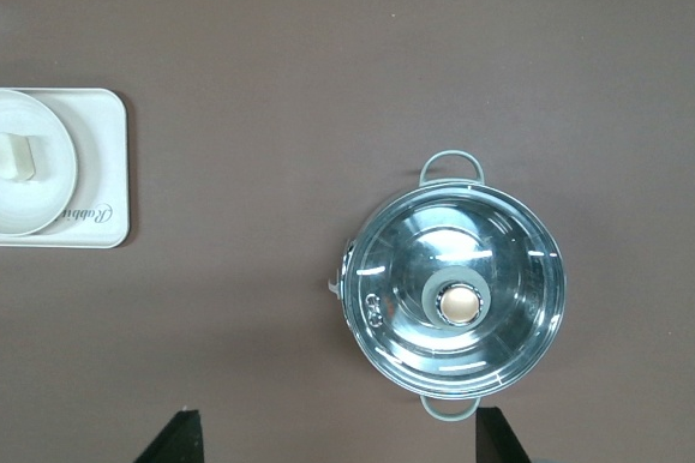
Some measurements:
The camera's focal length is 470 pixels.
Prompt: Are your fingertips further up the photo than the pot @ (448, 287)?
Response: no

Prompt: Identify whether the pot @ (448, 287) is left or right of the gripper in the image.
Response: right

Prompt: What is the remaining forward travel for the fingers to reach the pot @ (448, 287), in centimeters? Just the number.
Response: 30.2

